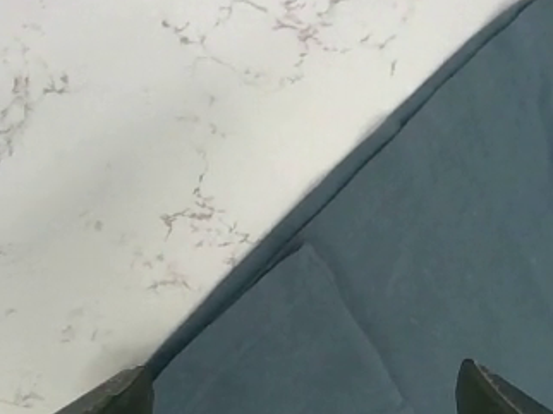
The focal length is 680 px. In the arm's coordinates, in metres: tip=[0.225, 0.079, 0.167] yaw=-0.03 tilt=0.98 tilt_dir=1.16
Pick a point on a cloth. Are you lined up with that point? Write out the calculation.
Cloth: at (502, 229)
Going straight down, the gripper lands at: (121, 344)
Gap right in the image ≈ 0.221 m
Gap up in the image ≈ 0.061 m
Image right, in the arm's axes = (cos(yaw), sin(yaw)) = (cos(-0.03), sin(-0.03)) = (1.000, -0.030)
Image up, in the arm's axes = (-sin(yaw), cos(yaw)) = (0.030, 1.000)
Move = gap right * image right + gap up * image up = 0.221 * (1.000, -0.030) + 0.061 * (0.030, 1.000) = (0.223, 0.054) m
Goal = tip + move = (0.225, 0.079) + (0.223, 0.054) = (0.448, 0.133) m
Length of the move = sqrt(0.223^2 + 0.054^2) = 0.229 m
Lined up (within 0.02 m)? 0.229 >= 0.02, so no
